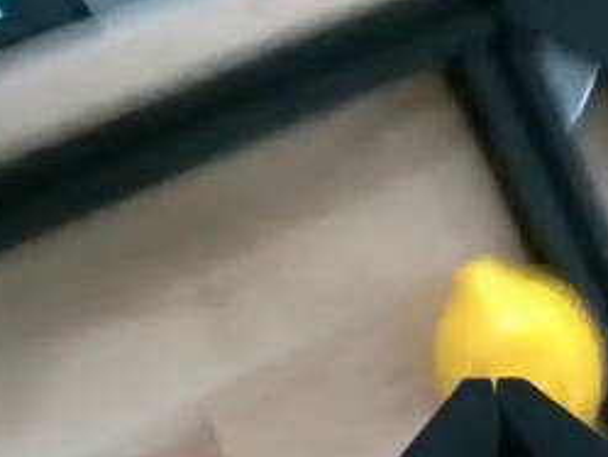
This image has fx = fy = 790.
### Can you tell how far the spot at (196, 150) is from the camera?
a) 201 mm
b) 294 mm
a)

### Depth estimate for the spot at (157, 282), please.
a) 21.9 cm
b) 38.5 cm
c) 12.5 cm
a)

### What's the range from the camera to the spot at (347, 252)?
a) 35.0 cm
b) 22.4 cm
b)

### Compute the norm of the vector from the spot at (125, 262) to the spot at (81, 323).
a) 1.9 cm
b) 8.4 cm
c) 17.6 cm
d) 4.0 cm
a)

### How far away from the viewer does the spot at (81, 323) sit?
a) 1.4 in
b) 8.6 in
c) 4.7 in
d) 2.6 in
b)

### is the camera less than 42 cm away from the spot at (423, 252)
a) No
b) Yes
b)

